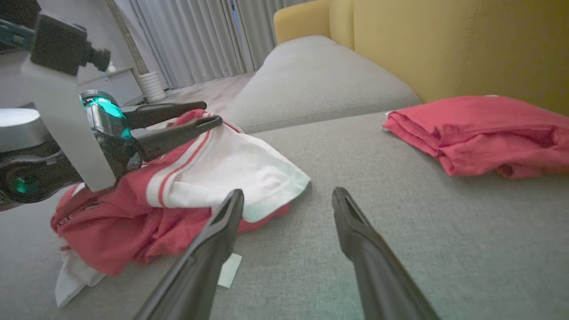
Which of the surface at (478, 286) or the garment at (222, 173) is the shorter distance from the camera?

The surface at (478, 286)

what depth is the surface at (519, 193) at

18 cm

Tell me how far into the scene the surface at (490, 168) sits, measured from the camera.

17 cm

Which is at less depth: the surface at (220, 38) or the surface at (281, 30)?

The surface at (281, 30)

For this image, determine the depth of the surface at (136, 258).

19 cm

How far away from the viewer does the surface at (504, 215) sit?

16 cm

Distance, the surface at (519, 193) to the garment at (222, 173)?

26 cm

